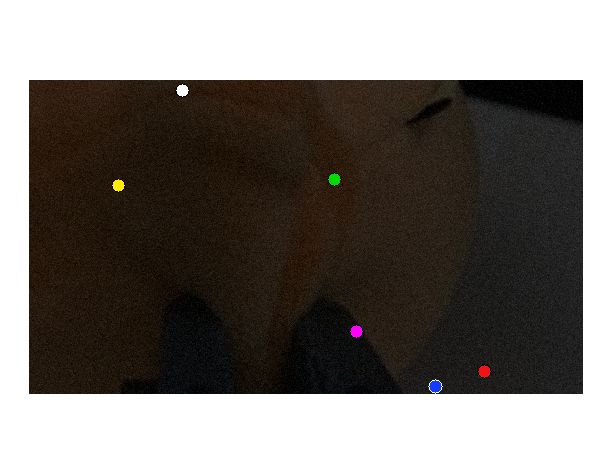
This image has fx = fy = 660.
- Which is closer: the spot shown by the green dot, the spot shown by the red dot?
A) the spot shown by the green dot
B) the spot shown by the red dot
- A)
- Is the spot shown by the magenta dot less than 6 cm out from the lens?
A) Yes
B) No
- B)
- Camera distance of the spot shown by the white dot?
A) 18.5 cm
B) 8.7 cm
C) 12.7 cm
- B)
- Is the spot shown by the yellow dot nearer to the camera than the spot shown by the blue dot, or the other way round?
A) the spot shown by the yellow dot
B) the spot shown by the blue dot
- A)
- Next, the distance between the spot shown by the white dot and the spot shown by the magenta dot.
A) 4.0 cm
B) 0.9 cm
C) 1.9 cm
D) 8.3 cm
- A)
